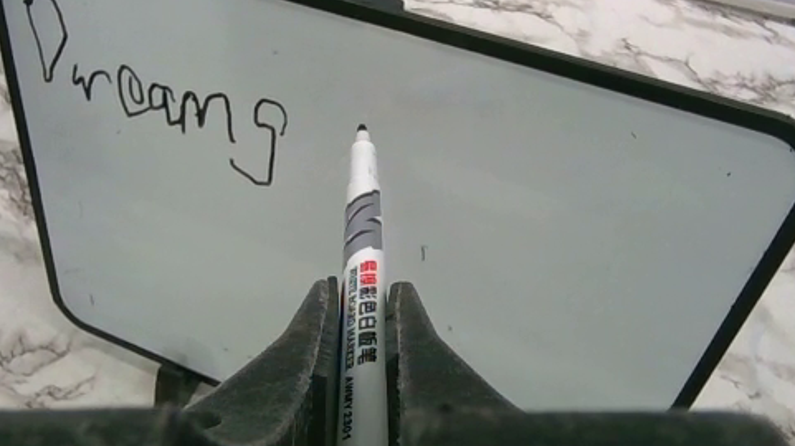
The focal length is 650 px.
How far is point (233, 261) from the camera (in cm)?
27.9
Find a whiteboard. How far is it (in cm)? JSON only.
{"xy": [594, 218], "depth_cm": 21.3}
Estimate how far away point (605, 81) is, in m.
0.188
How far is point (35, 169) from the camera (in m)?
0.291
